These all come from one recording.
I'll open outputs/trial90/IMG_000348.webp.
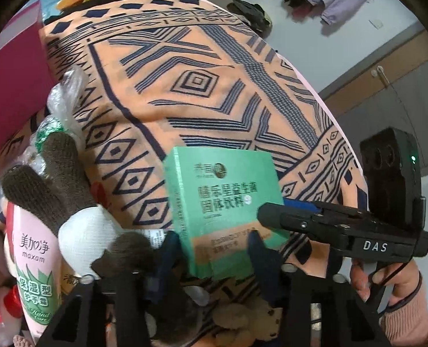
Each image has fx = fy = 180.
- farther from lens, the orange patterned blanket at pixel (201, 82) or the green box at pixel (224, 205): The orange patterned blanket.
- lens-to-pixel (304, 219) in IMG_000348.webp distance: 4.4 in.
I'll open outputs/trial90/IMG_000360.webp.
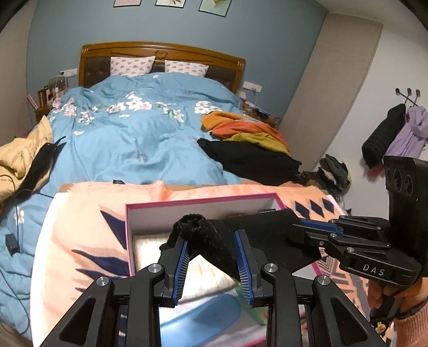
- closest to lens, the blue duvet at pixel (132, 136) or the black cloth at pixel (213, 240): The black cloth.
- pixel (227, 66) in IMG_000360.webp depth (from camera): 65.2 in.
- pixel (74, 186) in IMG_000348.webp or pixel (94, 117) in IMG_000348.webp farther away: Pixel (94, 117) in IMG_000348.webp.
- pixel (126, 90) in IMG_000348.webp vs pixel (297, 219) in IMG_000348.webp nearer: Pixel (297, 219) in IMG_000348.webp.
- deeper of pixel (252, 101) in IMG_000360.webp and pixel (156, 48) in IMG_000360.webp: Pixel (252, 101) in IMG_000360.webp.
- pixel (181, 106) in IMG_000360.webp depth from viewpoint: 43.9 in.
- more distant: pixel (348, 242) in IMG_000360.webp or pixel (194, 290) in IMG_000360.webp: Pixel (194, 290) in IMG_000360.webp.
